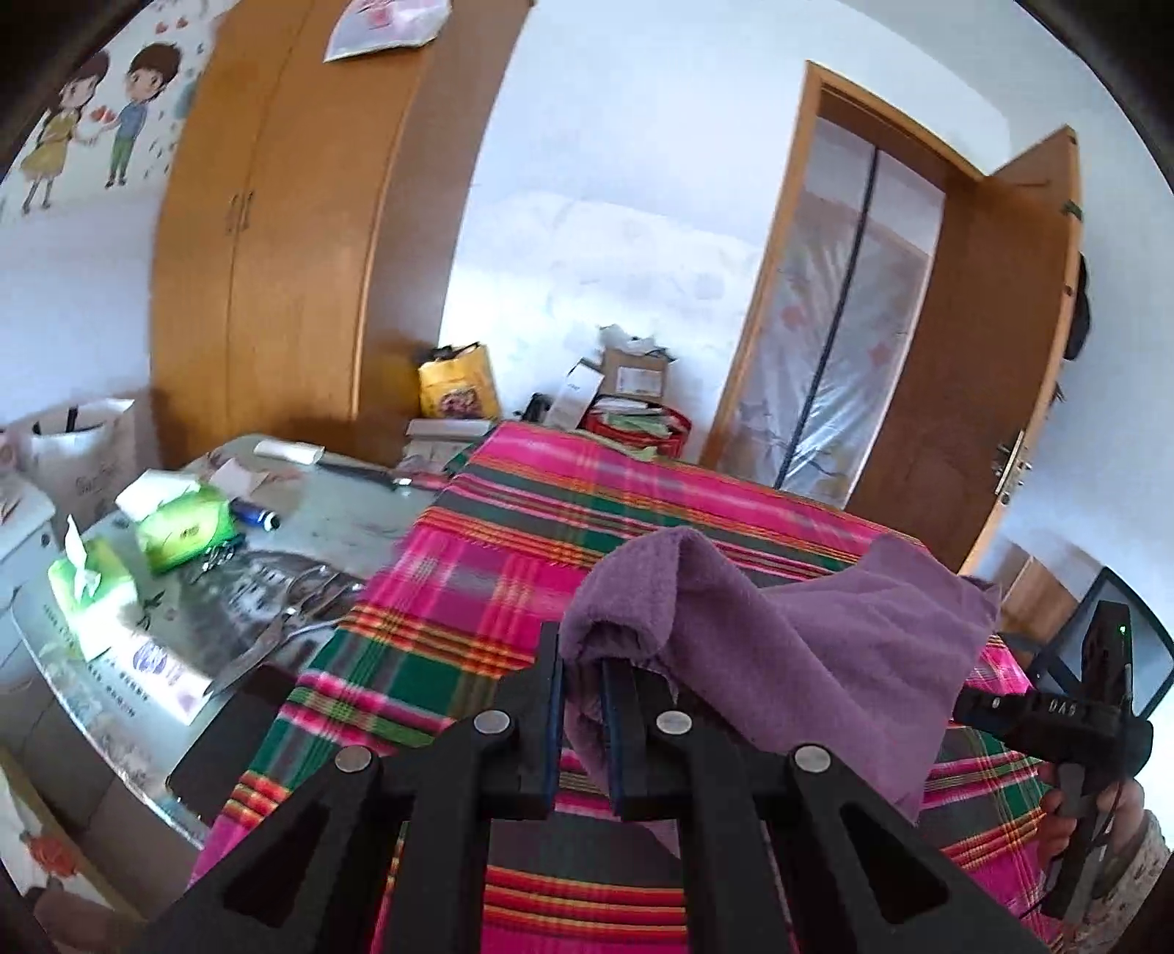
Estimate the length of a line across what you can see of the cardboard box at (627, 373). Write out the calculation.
Physical size: about 19.0 cm
Opposite edges: (602, 370), (666, 379)
Apparent size = sqrt((666 - 602)^2 + (379 - 370)^2) = 65 px
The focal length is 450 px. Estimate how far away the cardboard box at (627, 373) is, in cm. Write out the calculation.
Distance from the camera = focal length * physical size / apparent size = 450 * 19.0 / 65 = 131.5 cm
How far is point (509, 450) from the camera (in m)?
0.550
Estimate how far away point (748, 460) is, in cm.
179.1
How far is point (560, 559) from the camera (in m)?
0.377
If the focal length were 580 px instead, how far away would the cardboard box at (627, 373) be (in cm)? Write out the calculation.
Distance from the camera = focal length * physical size / apparent size = 580 * 19.0 / 65 = 169.5 cm
